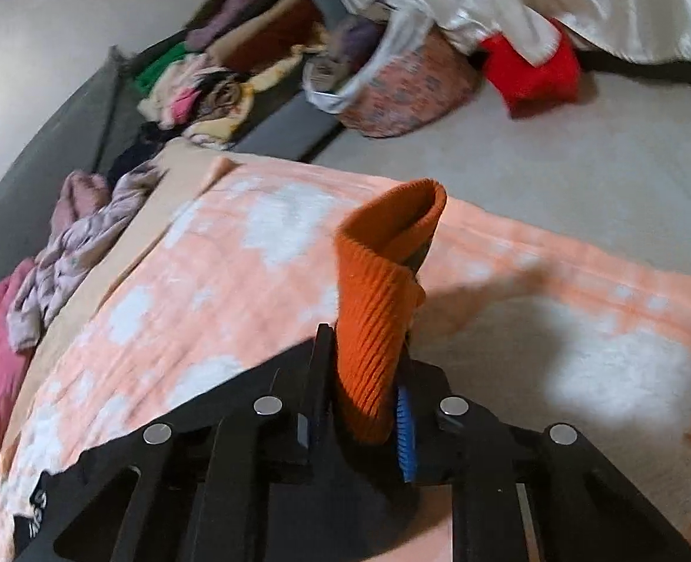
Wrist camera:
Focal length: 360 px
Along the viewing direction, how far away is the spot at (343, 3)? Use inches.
About 50 inches.
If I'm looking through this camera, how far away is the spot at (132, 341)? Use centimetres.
That's 35 centimetres.
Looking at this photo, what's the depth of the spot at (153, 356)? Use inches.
The depth is 12 inches.
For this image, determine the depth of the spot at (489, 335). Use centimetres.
Around 15 centimetres.
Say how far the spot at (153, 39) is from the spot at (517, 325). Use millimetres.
~2272 millimetres
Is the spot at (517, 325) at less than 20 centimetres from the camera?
yes
